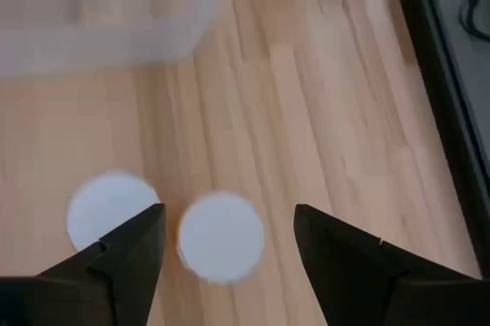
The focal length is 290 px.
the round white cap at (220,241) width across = 0.04 m
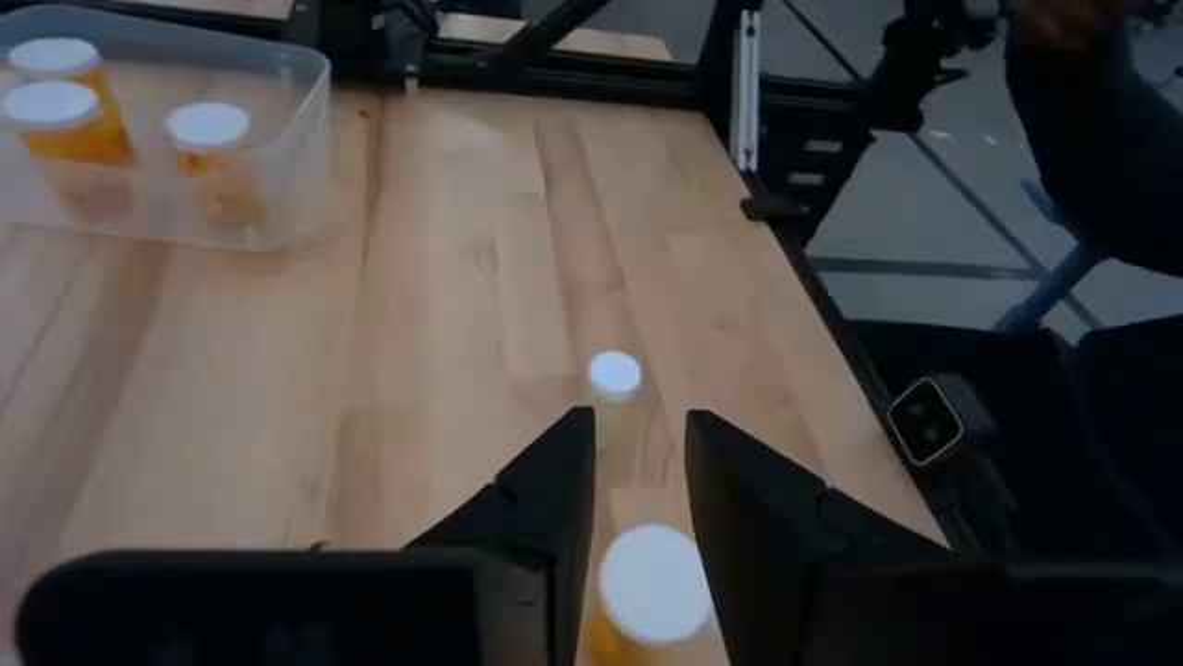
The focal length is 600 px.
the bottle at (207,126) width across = 0.04 m
